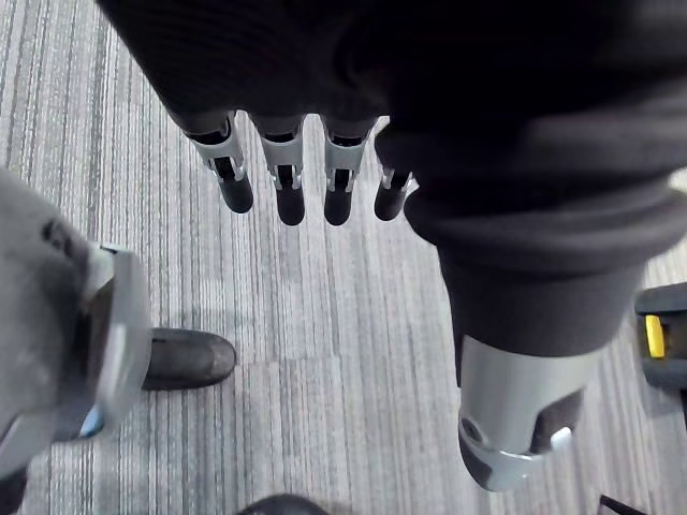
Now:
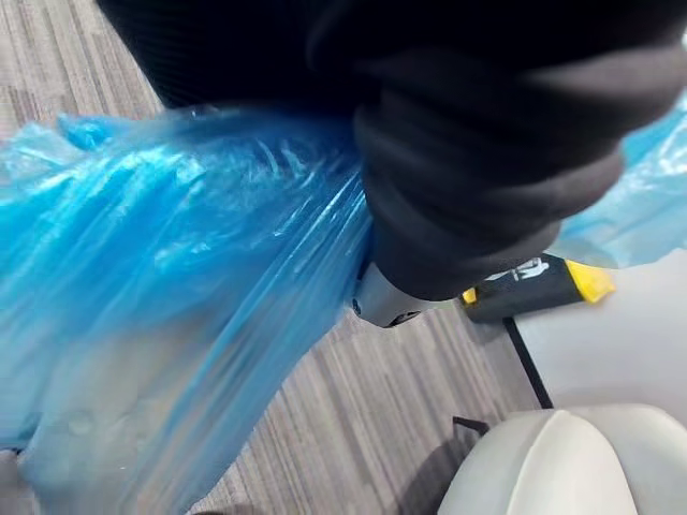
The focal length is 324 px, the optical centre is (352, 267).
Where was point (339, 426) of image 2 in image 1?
hidden
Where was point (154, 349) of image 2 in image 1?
out of view
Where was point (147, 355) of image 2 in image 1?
out of view
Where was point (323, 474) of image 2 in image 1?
[439, 504]
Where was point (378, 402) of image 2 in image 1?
hidden
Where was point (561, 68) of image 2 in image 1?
out of view
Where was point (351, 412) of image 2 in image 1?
hidden
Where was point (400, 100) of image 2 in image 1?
moved
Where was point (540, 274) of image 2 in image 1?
out of view
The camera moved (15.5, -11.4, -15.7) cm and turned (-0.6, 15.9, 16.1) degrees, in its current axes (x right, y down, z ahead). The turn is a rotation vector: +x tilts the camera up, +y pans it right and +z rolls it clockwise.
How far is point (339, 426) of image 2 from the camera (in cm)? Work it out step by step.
Same point in image 1: hidden, so can't triangulate
Depth by eye ≈ 78.2 cm
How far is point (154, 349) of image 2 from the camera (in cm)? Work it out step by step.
Same point in image 1: out of view, so can't triangulate
Depth by eye ≈ 9.6 cm
